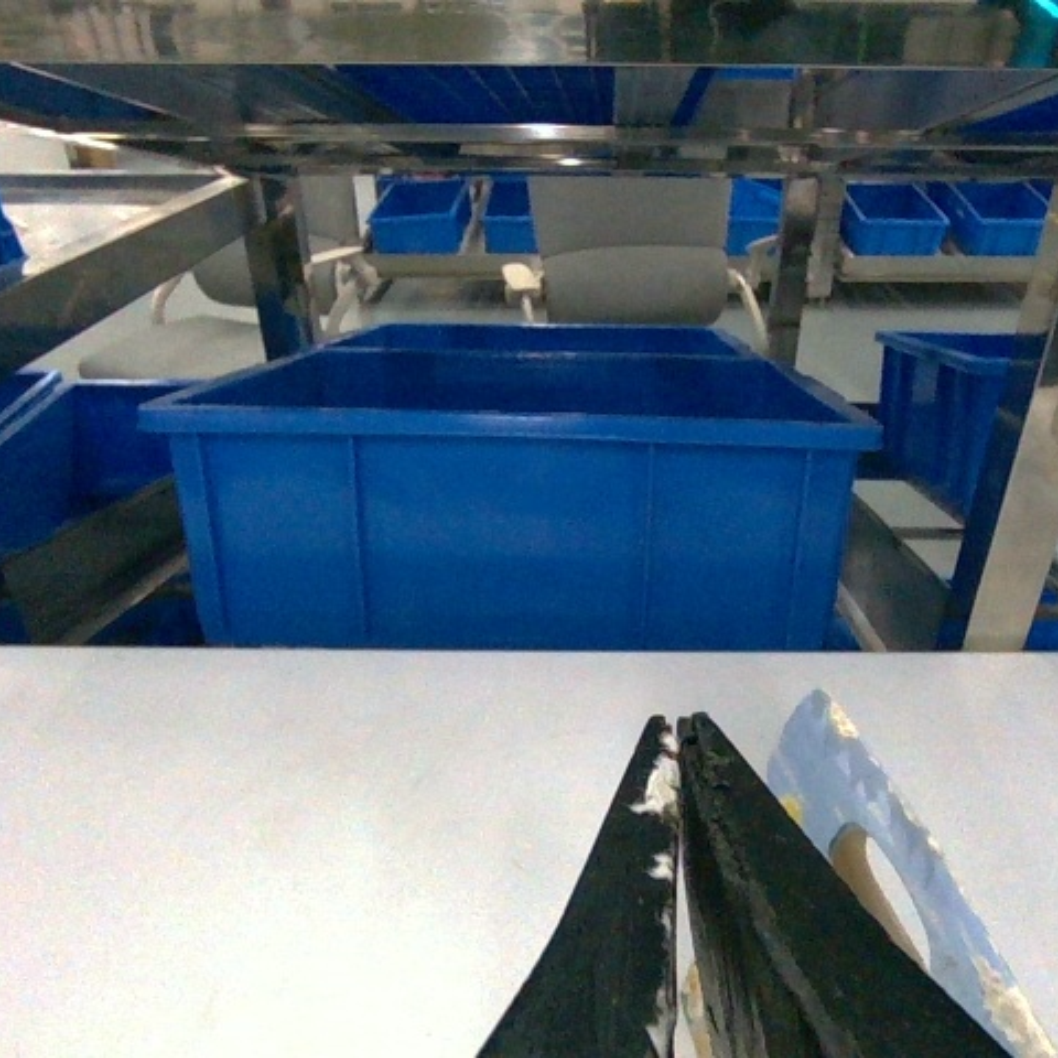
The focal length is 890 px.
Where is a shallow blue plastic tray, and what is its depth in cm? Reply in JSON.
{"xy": [691, 541], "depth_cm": 56.7}
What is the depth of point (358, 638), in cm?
60.6
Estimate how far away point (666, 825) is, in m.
0.079
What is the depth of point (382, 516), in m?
0.570
